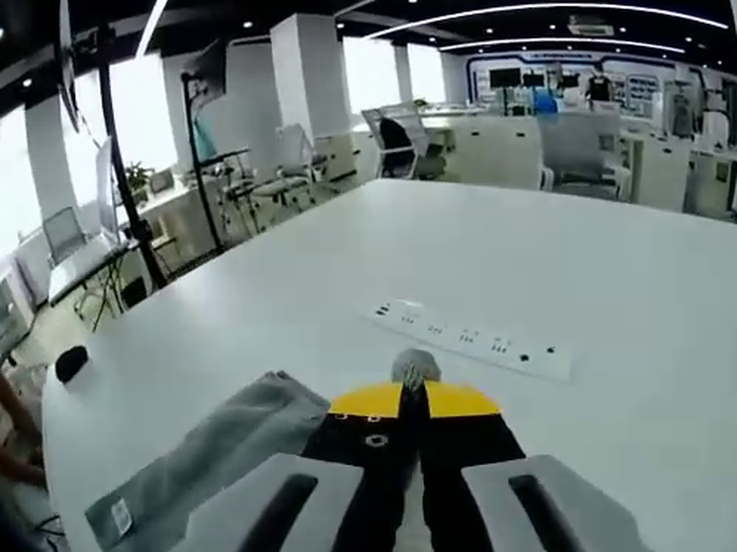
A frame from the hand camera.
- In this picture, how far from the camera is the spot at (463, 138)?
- 2.45 meters or so.
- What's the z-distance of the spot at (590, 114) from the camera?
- Roughly 1.54 meters from the viewpoint.
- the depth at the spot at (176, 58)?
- Estimated at 3.16 meters.
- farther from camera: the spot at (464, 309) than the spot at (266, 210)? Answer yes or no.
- no
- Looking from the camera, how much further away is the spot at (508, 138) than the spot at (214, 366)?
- Looks like 1.72 meters.
